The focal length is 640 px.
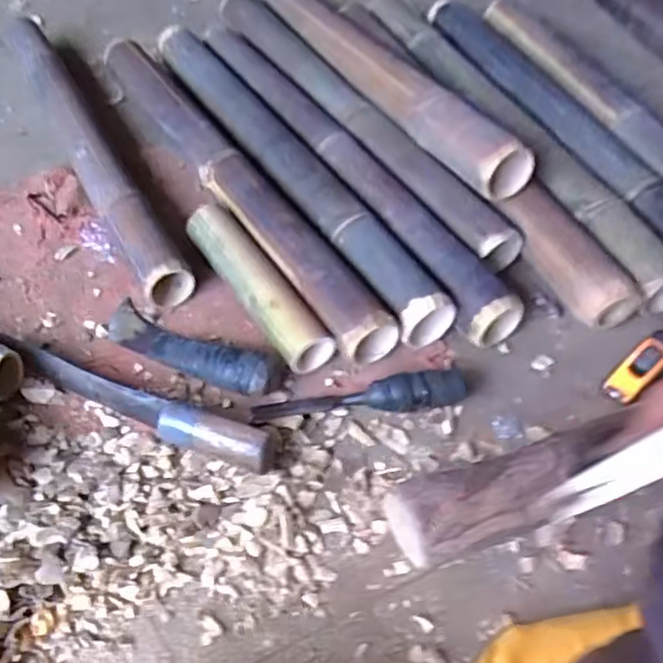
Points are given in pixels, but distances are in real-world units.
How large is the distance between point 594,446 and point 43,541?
0.460 m

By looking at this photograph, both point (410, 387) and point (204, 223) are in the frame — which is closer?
point (410, 387)

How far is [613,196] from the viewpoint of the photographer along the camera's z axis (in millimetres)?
751

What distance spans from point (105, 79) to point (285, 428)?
66.1cm

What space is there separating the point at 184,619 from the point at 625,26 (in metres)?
0.980

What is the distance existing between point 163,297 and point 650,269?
1.574 feet

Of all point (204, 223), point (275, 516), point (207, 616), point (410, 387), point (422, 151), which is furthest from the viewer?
point (422, 151)

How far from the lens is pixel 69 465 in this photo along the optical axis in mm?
544

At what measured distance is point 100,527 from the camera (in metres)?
0.512

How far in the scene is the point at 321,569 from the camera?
51.9 centimetres

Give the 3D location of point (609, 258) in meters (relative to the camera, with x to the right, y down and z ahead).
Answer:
(0.265, -0.066, 0.692)

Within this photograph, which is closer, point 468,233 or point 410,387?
point 410,387

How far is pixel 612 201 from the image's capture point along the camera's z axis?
2.453 ft

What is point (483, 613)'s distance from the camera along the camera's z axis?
50.9 cm

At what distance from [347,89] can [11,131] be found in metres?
0.472

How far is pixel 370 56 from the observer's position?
85.7 cm

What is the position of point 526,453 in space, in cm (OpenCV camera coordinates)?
(15.5, 10.2, 54.4)

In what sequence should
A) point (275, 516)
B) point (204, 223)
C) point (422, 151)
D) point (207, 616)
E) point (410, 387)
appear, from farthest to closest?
point (422, 151) > point (204, 223) > point (410, 387) > point (275, 516) > point (207, 616)

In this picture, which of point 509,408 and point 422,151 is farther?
point 422,151

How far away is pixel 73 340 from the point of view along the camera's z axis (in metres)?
0.652

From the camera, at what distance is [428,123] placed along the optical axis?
771 mm

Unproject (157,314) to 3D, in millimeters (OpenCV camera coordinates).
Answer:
(-186, -17, 669)

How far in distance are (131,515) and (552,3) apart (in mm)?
1004
